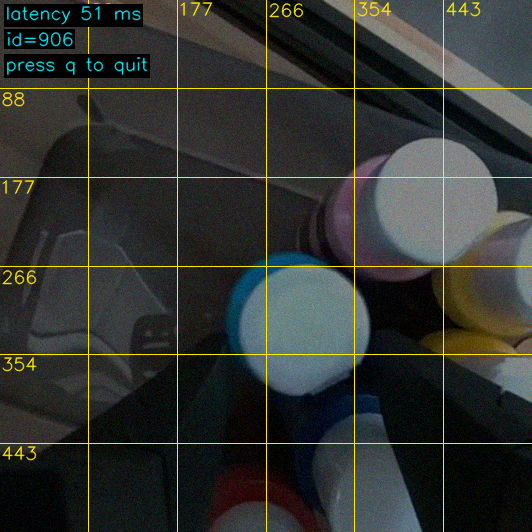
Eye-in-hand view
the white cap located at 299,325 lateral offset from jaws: Left: 3 mm
